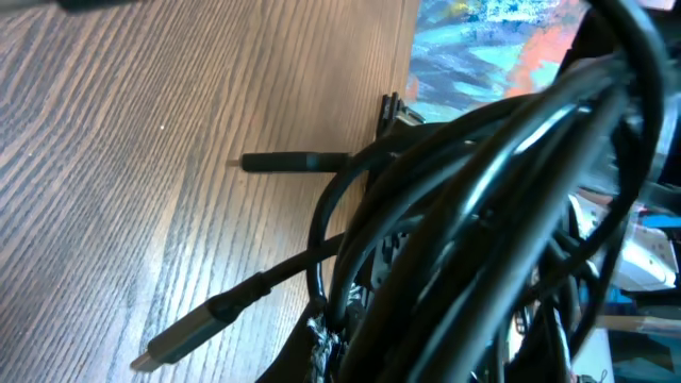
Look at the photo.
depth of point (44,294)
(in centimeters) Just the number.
15.1
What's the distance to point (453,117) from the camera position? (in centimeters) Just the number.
108.3
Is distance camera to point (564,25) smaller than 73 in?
yes
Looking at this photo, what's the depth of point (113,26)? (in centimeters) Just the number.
18.3
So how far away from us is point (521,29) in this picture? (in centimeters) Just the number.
77.6
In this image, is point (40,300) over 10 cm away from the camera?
yes
